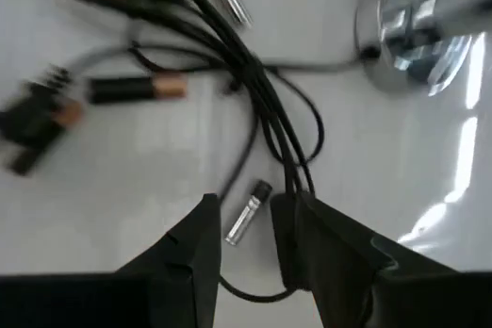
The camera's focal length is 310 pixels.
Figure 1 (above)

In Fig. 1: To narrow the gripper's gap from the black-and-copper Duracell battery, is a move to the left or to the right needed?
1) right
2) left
2
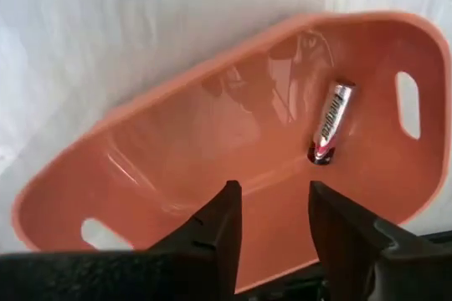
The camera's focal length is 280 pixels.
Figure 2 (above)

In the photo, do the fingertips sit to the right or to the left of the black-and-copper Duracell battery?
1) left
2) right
1
